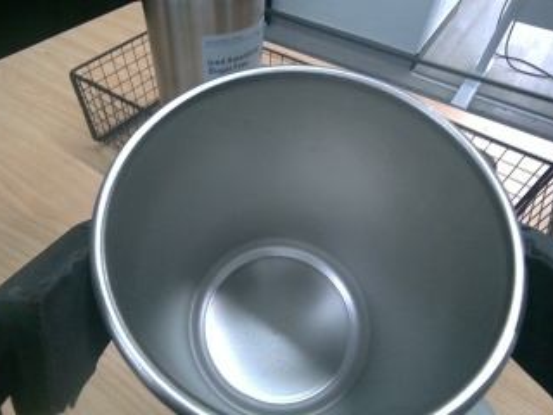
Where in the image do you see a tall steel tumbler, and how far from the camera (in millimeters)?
(201, 40), 248 millimeters

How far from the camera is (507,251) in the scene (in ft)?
0.242

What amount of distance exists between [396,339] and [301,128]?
0.192 ft

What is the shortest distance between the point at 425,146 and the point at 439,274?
0.098ft

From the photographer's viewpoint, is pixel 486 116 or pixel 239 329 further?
pixel 486 116

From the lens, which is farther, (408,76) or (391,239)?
(408,76)

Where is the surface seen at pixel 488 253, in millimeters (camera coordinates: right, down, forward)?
(43, 9, 78)

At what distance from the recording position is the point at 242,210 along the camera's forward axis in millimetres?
111

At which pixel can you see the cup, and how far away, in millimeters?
(287, 260), 125 millimeters

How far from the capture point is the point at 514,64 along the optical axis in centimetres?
187.0

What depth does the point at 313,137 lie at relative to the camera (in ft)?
0.321

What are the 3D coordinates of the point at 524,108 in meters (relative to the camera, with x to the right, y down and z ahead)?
(1.056, -0.424, 1.625)

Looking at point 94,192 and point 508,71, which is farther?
point 508,71

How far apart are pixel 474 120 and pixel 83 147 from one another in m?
0.428

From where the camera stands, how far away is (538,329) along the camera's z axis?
77mm

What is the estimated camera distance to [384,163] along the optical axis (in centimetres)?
9.6

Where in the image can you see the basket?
[106,95]

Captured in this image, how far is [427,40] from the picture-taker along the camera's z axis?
69.95 inches

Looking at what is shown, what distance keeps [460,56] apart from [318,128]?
209.7 cm

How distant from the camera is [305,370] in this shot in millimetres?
105
